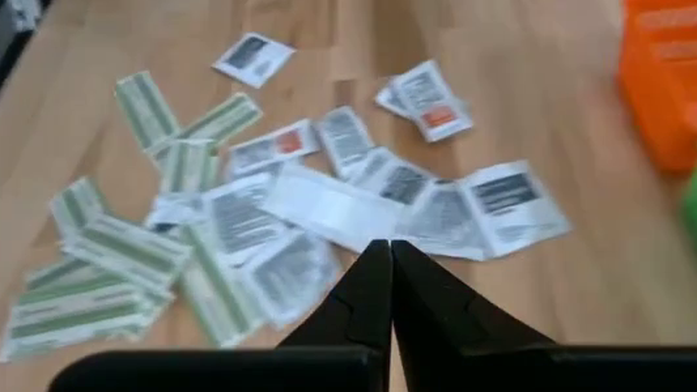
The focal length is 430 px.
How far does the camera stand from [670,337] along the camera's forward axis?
21.7 cm

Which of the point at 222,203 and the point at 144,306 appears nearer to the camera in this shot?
the point at 144,306

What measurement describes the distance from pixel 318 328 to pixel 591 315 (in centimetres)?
21.8

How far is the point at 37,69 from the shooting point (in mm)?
400

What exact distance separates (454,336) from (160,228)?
0.884ft

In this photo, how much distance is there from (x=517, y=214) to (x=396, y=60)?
0.519 feet

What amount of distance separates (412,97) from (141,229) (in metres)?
0.213

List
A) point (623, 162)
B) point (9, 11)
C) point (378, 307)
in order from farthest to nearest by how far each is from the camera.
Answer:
point (9, 11)
point (623, 162)
point (378, 307)

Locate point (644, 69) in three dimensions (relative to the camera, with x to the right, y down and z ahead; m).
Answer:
(0.182, -0.078, 0.253)

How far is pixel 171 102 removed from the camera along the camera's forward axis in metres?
0.353

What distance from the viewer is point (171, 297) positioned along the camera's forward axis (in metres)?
0.267

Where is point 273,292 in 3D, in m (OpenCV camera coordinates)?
(-0.045, 0.058, 0.260)

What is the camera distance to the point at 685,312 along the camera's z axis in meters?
0.221

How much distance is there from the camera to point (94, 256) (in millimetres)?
284

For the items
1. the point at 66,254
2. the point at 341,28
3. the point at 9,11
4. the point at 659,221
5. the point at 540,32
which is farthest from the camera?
the point at 9,11

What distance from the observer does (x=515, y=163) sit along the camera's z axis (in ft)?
0.909

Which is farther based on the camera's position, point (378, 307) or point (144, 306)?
point (144, 306)

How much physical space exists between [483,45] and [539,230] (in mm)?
163

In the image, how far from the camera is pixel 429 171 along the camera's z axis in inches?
11.23

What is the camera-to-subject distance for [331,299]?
0.238ft

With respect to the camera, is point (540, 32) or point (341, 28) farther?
point (341, 28)

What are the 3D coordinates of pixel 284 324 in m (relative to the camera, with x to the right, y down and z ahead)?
(-0.037, 0.075, 0.249)

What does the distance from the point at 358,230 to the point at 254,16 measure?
0.246m
